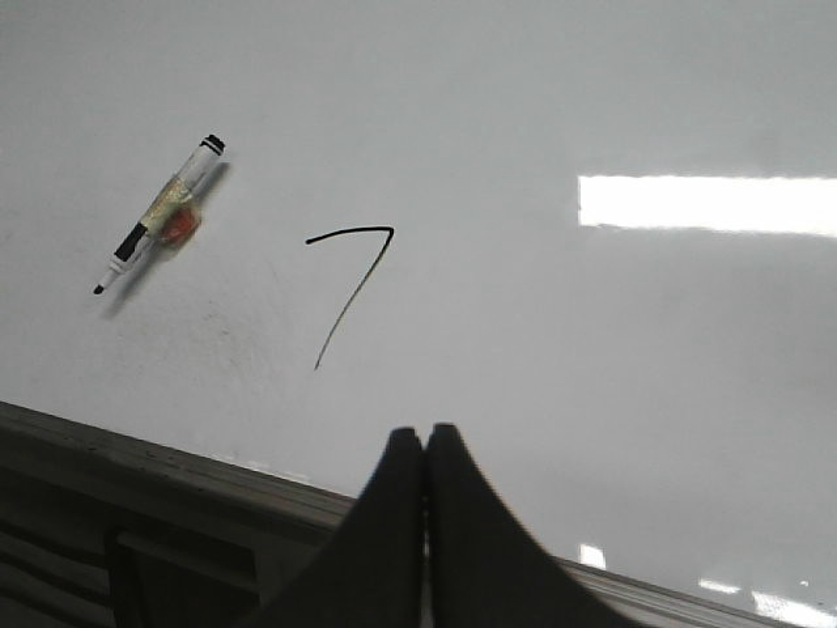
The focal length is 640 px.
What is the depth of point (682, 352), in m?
0.325
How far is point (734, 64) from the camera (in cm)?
37.4
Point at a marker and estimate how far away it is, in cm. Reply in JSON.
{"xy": [178, 190], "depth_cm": 45.8}
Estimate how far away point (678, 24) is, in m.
0.396
